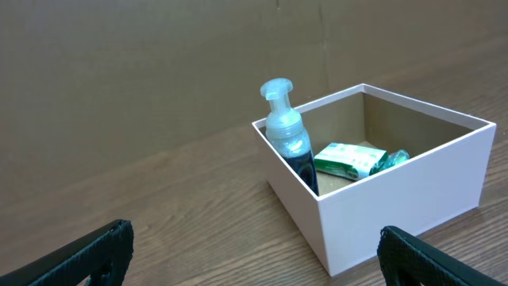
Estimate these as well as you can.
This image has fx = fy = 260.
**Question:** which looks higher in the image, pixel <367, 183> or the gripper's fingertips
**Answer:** Pixel <367, 183>

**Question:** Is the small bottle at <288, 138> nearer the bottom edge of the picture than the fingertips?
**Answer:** No

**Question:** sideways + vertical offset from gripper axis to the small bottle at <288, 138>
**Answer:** Right 3.7 cm / down 4.7 cm

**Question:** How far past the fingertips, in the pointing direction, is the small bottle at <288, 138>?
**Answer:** 18.6 cm

